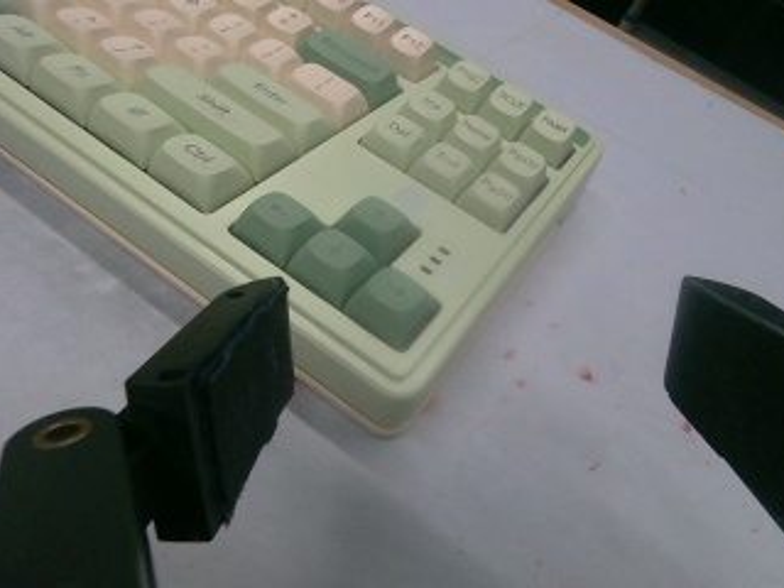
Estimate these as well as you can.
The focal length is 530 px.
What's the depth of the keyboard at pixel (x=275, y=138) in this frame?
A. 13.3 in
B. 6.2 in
B.
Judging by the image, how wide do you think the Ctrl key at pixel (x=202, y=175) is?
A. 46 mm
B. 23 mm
B.
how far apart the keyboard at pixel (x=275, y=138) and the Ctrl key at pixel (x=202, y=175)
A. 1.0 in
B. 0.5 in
A.
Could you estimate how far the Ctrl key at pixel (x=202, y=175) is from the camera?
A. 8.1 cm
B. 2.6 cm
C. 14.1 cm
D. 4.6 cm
C.
